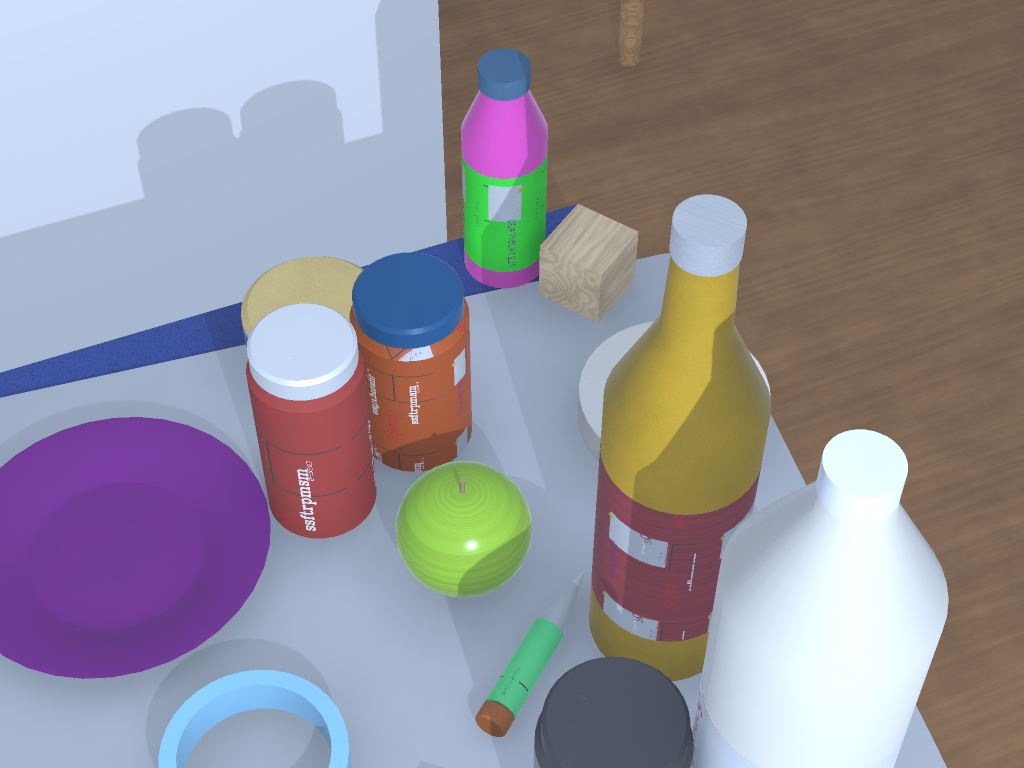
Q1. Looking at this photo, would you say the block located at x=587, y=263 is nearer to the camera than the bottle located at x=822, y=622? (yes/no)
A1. No

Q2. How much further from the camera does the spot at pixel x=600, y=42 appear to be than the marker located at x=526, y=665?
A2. Roughly 139.3 cm farther from the camera.

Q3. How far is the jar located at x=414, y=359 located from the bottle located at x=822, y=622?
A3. Estimated: 33.8 cm.

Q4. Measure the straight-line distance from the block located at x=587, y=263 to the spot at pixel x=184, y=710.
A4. Around 35.6 cm.

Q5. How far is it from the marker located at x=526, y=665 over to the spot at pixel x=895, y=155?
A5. My estimate is 140.7 cm.

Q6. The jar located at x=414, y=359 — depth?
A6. The jar located at x=414, y=359 sits about 92.2 cm away.

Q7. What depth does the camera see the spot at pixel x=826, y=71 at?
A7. Approximately 226.1 cm.

